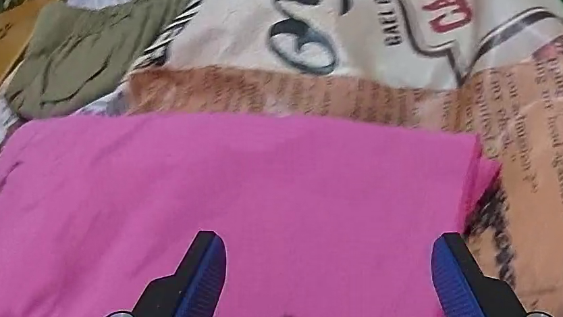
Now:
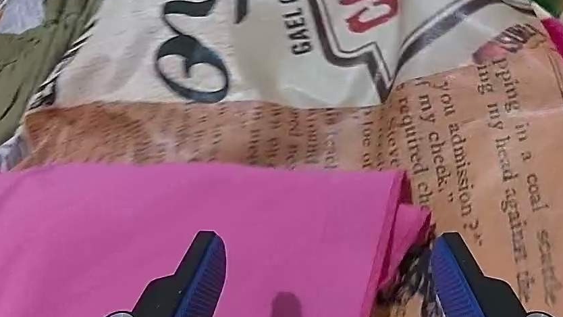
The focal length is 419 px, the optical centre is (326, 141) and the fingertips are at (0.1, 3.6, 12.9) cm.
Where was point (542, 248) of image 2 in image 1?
out of view
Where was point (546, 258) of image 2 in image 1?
out of view
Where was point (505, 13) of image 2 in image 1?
[557, 25]
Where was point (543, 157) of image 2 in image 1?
out of view
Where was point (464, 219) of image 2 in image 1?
[524, 173]
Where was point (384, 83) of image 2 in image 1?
[460, 73]
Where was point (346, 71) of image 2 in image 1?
[430, 61]
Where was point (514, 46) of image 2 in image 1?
out of view
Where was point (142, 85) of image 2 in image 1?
[257, 56]
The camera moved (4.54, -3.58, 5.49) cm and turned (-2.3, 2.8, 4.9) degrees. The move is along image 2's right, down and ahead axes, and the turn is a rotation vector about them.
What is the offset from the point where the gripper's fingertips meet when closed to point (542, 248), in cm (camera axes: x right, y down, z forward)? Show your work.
Match in image 1: out of view, so can't triangulate
Estimated depth: about 15.4 cm
Right of the camera: about 9.0 cm
Down from the camera: about 4.5 cm
Offset = (right, down, depth) - fingertips = (9.0, 4.5, 15.4) - (0.1, 3.6, 12.9) = (8.9, 0.9, 2.5) cm
Would closing now pinch that exact spot? no
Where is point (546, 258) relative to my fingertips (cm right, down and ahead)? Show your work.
Match in image 1: out of view, so can't triangulate
Estimated depth: about 15.1 cm
Right of the camera: about 9.1 cm
Down from the camera: about 4.9 cm
Offset = (right, down, depth) - fingertips = (9.1, 4.9, 15.1) - (0.1, 3.6, 12.9) = (9.0, 1.3, 2.2) cm
Would closing now pinch that exact spot? no
